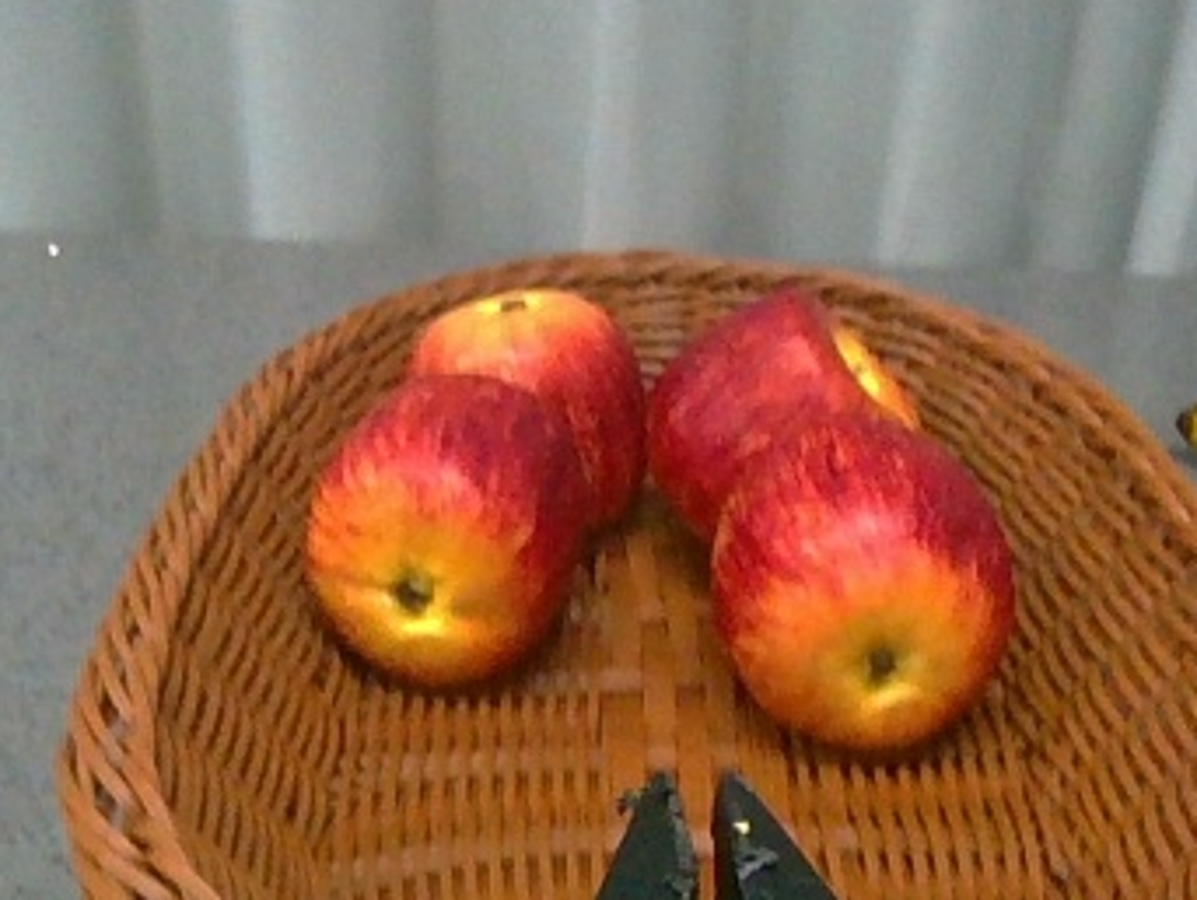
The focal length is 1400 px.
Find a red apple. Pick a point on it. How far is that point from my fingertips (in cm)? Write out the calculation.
Where the fingertips would meet: pixel (663, 799), depth ~ 10.2 cm
Red apple: pixel (554, 344), depth ~ 36.4 cm
Forward = object depth - fingertip depth = 36.4 - 10.2 = 26.2 cm
Right of the fingertips ~ -0.5 cm
Down from the fingertips ~ -6.3 cm
Straight-line distance = sqrt(forward**2 + right**2 + down**2) = sqrt(26.2**2 + (-0.5)**2 + (-6.3)**2) = 27.0 cm
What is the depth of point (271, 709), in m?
0.297
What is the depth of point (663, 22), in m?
0.610
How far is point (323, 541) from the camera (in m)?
0.315
